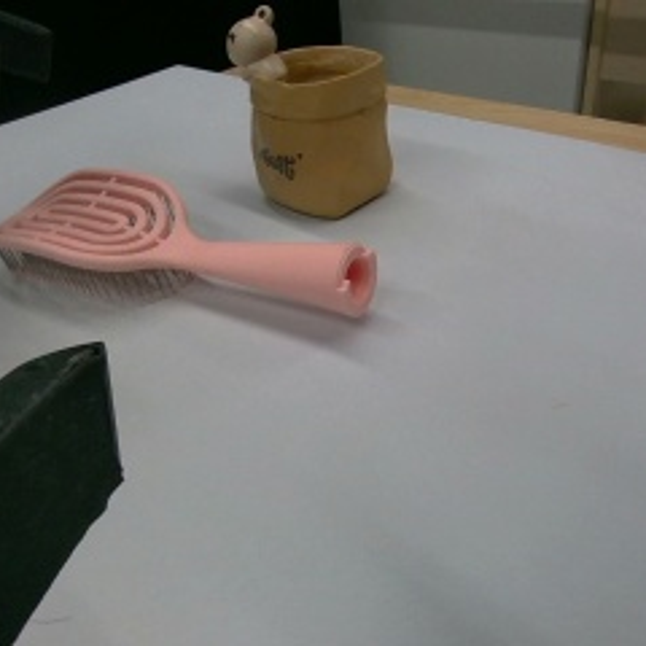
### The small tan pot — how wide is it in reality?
2.9in

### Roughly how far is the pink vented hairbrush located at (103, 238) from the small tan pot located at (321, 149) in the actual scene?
Somewhere around 4.7in.

